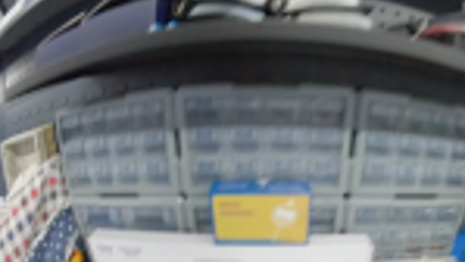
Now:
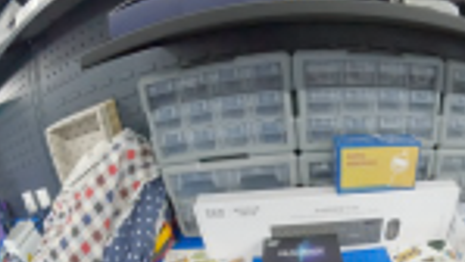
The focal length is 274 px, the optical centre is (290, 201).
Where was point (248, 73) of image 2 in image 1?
[136, 110]
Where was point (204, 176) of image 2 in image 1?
[103, 210]
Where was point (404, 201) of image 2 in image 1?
[295, 257]
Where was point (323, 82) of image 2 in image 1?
[205, 121]
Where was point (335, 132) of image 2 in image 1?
[219, 176]
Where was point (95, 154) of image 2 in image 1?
[27, 176]
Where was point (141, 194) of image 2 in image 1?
[56, 221]
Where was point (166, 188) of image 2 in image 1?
[76, 218]
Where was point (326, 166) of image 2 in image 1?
[212, 213]
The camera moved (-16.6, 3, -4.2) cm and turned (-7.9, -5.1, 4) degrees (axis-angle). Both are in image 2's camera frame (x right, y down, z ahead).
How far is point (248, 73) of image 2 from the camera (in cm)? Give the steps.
Match in image 1: (136, 110)
Lens distortion: too large to triangulate
Depth by eye ~ 43.1 cm
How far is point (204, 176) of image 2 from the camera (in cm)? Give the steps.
Match in image 1: (103, 210)
Lens distortion: too large to triangulate
Depth by eye ~ 54.2 cm
